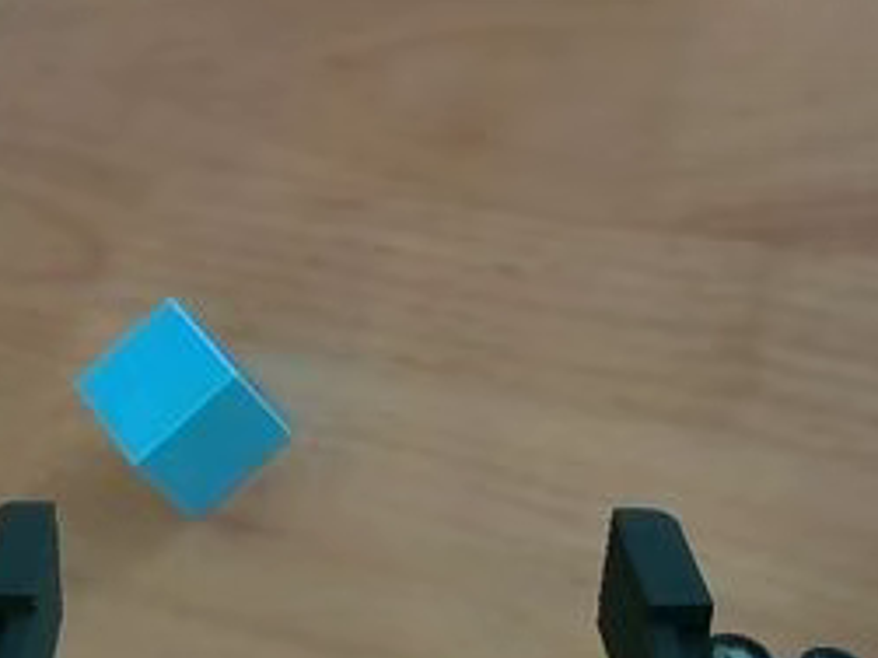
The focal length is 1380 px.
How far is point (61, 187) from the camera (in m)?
0.40
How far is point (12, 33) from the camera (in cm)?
44.7
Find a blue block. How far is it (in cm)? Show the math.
Position in the image: (180, 411)
Edges: (119, 341), (244, 482)
Apparent size = √((244 − 119)² + (482 − 341)²) = 188 px
Actual size ≈ 4.3 cm
Depth = focal length × actual size ÷ apparent size = 1380 × 4.3 ÷ 188 = 31.6 cm
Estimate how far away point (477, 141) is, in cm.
34.2
